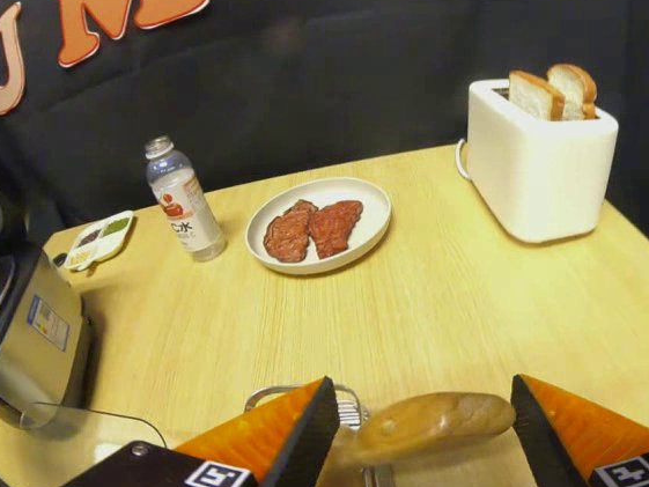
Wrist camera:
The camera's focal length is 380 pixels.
Between point (259,270) and the wooden table near (465,305), which is further from where the shot was taken?
Options: the wooden table near (465,305) | point (259,270)
point (259,270)
What distance separates the wooden table near (465,305) from the small bottle near (182,196)?
Options: 36.9cm | 19.3cm
36.9cm
Can you tell how far the small bottle near (182,196) is from the camera?
Options: 45.5cm | 71.1cm
45.5cm
Has point (348,123) got more than 30cm of space between it and the camera?
Options: Yes | No
Yes
How far do you reckon point (348,123) is from point (604,215)?
Options: 24.0cm | 46.1cm
46.1cm
How far away from the viewer does point (170,367) sit?
Options: 57.0cm | 23.8cm | 36.9cm | 88.2cm
36.9cm
